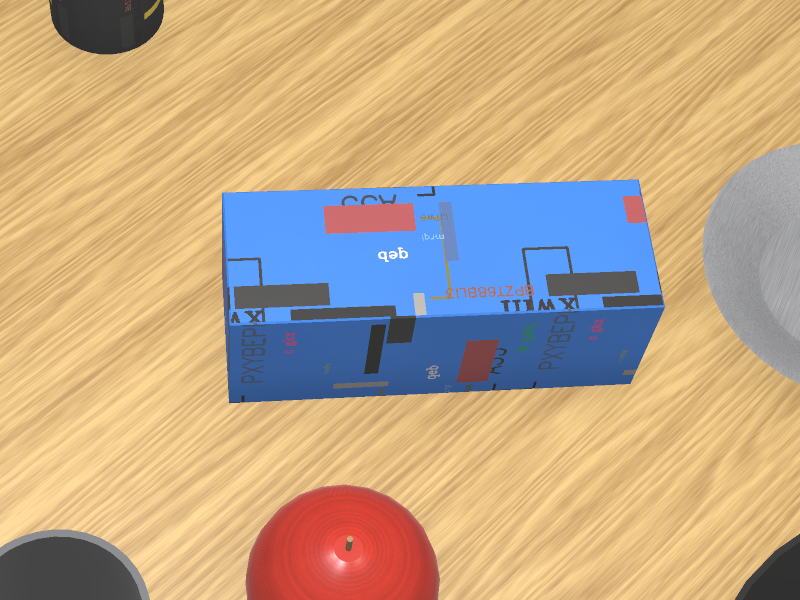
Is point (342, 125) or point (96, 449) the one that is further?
point (342, 125)

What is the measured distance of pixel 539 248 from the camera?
77.4cm

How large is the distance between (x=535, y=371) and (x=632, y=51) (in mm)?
227

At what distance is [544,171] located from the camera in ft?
2.924

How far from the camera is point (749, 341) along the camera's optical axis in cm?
82.4

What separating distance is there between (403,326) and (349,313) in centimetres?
2.6

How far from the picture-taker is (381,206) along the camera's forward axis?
778 mm

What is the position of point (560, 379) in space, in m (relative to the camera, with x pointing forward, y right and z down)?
(0.818, 0.078, 0.039)

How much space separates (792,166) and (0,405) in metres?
0.424

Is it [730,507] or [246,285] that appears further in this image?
[730,507]

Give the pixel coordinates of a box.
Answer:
(436, 289)

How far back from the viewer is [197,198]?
0.863 meters

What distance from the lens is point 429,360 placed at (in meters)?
0.787

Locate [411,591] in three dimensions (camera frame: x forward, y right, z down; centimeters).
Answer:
(69.6, 0.5, 12.1)

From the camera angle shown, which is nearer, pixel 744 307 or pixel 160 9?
pixel 744 307

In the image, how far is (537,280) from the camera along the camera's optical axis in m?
0.765

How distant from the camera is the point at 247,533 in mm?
772

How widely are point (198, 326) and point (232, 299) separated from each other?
84 millimetres
